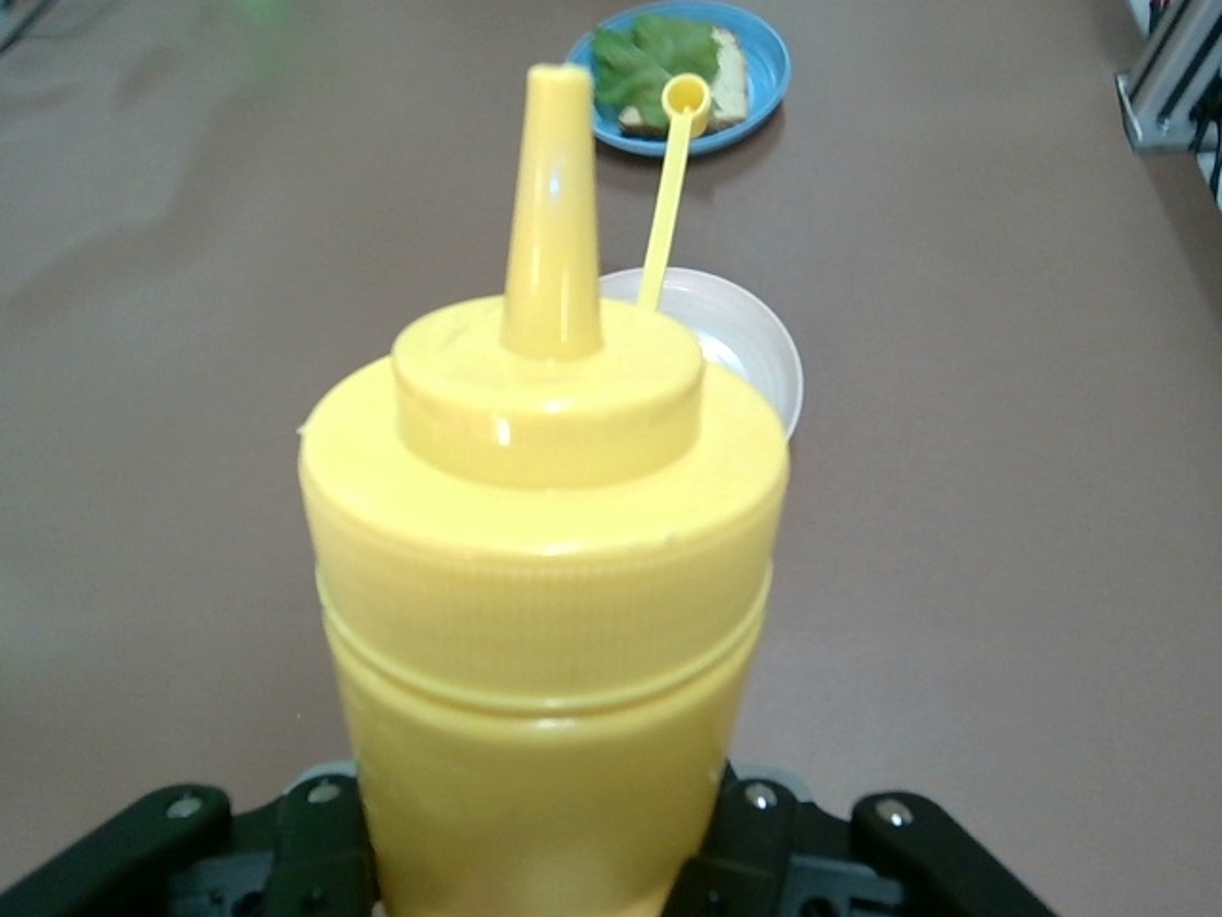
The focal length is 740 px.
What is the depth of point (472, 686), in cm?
7.0
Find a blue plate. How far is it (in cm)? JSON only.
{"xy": [766, 52], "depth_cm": 64.7}
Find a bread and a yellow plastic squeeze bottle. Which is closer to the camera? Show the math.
Bread: pixel (732, 106), depth ~ 61.9 cm
Yellow plastic squeeze bottle: pixel (545, 495), depth ~ 6.9 cm
Compare the depths: 6.9 < 61.9
Closer to the camera: yellow plastic squeeze bottle
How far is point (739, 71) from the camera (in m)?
0.635
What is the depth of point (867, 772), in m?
0.389
